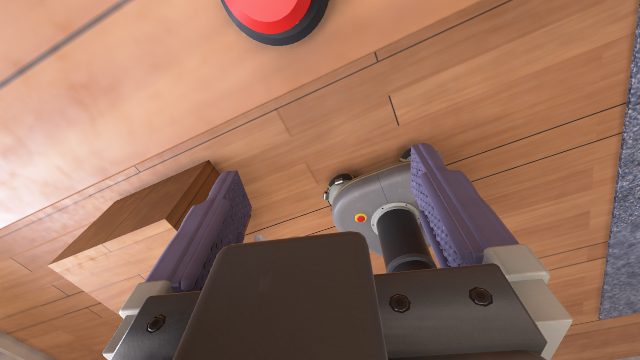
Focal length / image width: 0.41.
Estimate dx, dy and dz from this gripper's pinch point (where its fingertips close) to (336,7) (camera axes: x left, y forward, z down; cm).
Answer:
(-0.7, 1.0, -10.4)

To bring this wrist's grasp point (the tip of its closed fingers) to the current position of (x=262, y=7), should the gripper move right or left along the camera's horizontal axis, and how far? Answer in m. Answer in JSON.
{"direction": "left", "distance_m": 0.032}

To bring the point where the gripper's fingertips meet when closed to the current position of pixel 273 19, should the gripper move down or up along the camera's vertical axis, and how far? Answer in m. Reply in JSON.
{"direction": "up", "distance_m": 0.082}

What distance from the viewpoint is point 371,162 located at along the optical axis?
1.286 meters

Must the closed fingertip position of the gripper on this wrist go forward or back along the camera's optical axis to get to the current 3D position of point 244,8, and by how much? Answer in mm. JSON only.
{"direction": "back", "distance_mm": 18}

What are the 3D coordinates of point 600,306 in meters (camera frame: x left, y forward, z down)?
(-1.847, 1.826, 0.833)

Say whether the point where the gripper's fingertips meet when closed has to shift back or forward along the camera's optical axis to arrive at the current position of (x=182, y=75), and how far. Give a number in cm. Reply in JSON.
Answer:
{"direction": "forward", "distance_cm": 3.3}

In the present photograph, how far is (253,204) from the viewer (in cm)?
143.6

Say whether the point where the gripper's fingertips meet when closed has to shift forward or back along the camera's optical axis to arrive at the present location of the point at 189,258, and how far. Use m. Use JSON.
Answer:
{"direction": "back", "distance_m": 0.055}

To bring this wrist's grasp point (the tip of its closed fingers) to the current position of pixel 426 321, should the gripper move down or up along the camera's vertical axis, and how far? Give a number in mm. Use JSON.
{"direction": "down", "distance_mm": 31}

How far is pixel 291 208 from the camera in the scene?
1445 mm

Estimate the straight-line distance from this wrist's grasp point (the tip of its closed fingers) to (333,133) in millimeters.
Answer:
1074

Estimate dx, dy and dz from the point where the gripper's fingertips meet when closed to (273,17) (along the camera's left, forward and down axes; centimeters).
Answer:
(2.7, -1.6, -8.2)

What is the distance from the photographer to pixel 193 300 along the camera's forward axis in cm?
7.5

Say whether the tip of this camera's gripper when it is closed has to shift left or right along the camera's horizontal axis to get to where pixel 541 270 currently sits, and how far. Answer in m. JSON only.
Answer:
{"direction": "right", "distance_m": 0.056}

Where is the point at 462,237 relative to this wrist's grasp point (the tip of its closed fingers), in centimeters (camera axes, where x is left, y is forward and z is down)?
(-4.3, -6.9, 1.9)

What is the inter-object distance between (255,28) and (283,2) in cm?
2.1

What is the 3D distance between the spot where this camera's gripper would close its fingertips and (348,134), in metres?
1.079

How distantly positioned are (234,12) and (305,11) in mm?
37

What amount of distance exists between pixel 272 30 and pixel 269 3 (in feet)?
0.043
